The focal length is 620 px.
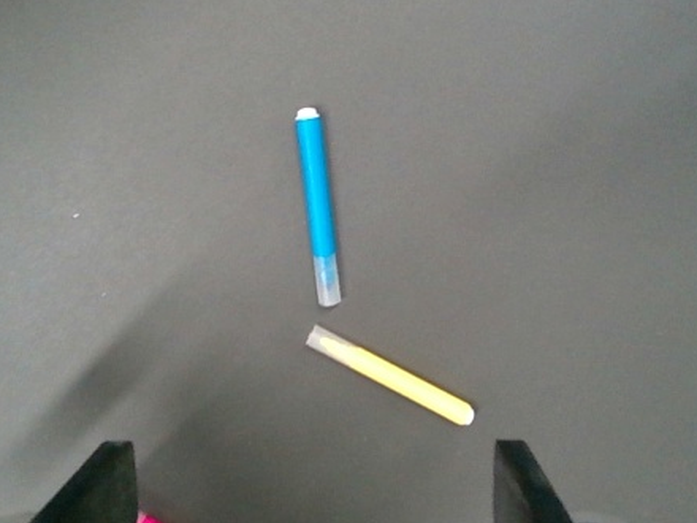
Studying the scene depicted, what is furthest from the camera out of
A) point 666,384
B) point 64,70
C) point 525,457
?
point 666,384

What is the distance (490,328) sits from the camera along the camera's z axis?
0.438m

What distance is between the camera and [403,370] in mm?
439

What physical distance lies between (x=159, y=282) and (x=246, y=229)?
73mm

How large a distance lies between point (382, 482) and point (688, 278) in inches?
10.46

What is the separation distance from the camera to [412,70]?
0.397 m

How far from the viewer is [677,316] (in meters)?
0.437

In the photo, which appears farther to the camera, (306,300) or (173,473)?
(173,473)

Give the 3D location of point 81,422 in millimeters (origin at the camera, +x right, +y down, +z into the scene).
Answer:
(-197, 119, 452)

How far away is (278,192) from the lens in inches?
16.32

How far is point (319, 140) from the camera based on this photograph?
398mm

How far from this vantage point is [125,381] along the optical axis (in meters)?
0.445

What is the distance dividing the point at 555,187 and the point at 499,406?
0.163m

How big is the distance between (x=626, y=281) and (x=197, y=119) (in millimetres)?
316

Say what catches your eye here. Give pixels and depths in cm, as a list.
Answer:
- blue marker (317,205): 40.6 cm

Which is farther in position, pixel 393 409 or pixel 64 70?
pixel 393 409

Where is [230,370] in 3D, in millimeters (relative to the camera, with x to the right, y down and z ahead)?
(-85, 78, 443)

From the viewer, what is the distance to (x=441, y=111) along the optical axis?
403 mm
